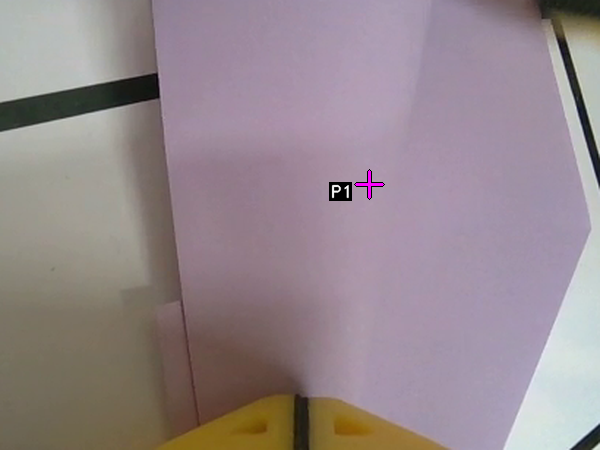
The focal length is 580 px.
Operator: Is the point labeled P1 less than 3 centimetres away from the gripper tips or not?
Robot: Nope
